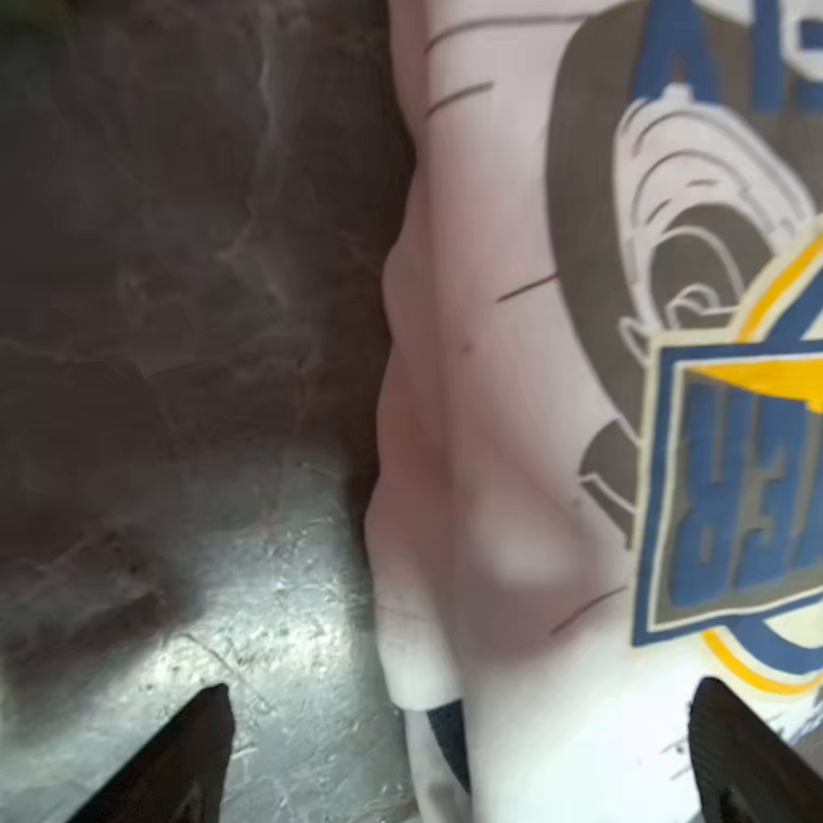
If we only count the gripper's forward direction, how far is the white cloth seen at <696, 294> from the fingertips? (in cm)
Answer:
3.7
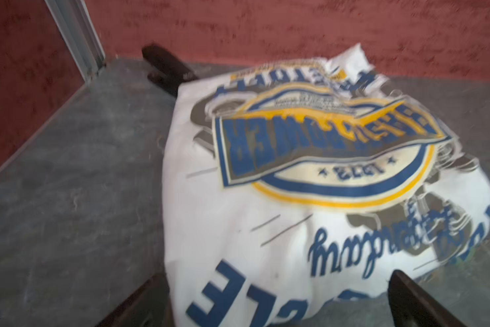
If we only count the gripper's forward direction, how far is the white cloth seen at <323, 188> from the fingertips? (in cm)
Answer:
5.3
